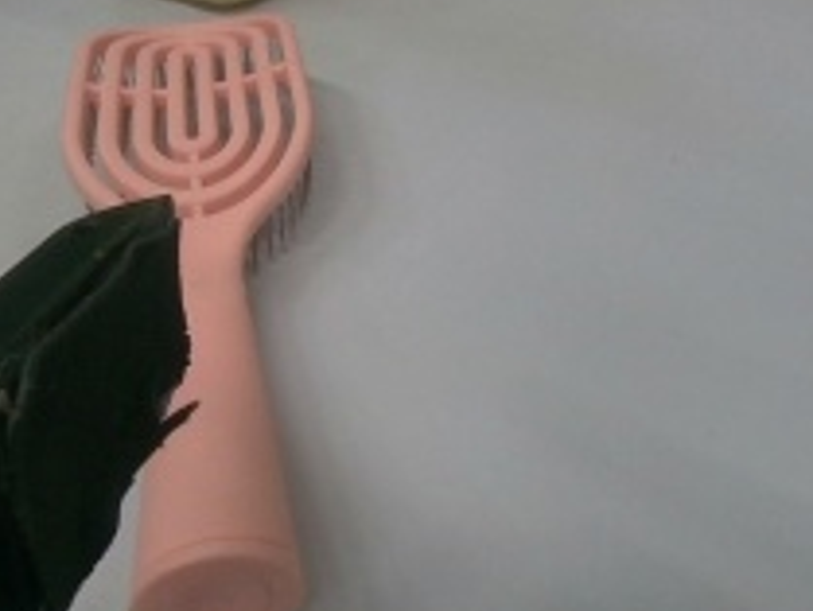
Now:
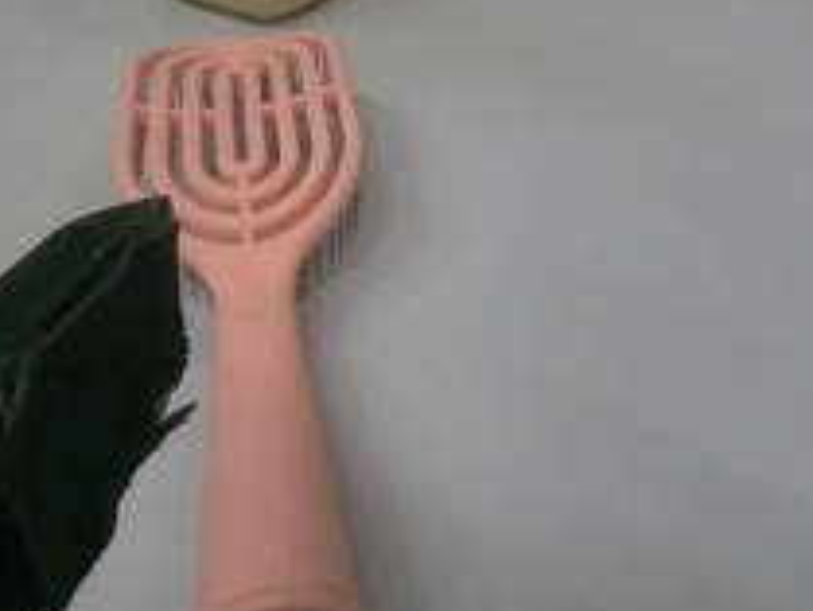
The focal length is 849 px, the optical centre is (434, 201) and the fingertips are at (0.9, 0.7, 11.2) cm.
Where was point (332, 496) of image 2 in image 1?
[275, 457]
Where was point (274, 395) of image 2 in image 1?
[220, 360]
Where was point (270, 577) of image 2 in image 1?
[208, 529]
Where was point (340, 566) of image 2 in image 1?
[281, 522]
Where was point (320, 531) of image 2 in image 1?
[261, 486]
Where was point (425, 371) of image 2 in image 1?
[376, 344]
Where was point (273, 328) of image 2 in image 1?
[220, 297]
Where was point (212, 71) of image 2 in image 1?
[164, 52]
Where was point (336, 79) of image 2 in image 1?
[288, 59]
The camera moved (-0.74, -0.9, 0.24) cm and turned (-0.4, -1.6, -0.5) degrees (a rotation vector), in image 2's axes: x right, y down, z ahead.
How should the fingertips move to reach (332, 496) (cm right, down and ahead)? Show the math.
In image 1: (275, 457)
Lens distortion: small
Without the rotation = (275, 457) rotated by (0.4, 1.6, 0.5) degrees = (298, 448)
Disparity in y = 448 - 496 = -48 px
Pixels from centre = 448 - 201 = 247 px
Depth = (focal length * move down - pixels from centre * move ahead) / disparity = (849 * (-0.9) - 247 * 0.24) / (-48) = (-764.1 - 59.28) / (-48) = -823.38 / (-48) = 17.2 cm
Right of the camera = (x - centre x) * depth / focal length = (332 - 434) * 17.2 / 849 = -2.1 cm
Down from the camera = (y - centre y) * depth / focal length = (496 - 201) * 17.2 / 849 = 6.0 cm
From the fingertips = (right, down, depth) - fingertips = (-2.1, 6.0, 17.2) - (0.9, 0.7, 11.2) = (-3.0, 5.3, 6.0) cm
Would closing now pinch that exact spot? no
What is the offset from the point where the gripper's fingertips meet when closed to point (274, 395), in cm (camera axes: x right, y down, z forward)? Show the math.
In image 1: (220, 360)
Lens distortion: small
Without the rotation = (220, 360) rotated by (0.4, 1.6, 0.5) degrees = (244, 351)
Disparity in y = 351 - 395 = -44 px
Pixels from centre = 351 - 201 = 150 px
Depth = (focal length * move down - pixels from centre * move ahead) / disparity = (849 * (-0.9) - 150 * 0.24) / (-44) = (-764.1 - 36) / (-44) = -800.1 / (-44) = 18.2 cm
Right of the camera = (x - centre x) * depth / focal length = (274 - 434) * 18.2 / 849 = -3.4 cm
Down from the camera = (y - centre y) * depth / focal length = (395 - 201) * 18.2 / 849 = 4.2 cm
From the fingertips = (right, down, depth) - fingertips = (-3.4, 4.2, 18.2) - (0.9, 0.7, 11.2) = (-4.3, 3.5, 7.0) cm
Would closing now pinch that exact spot? no
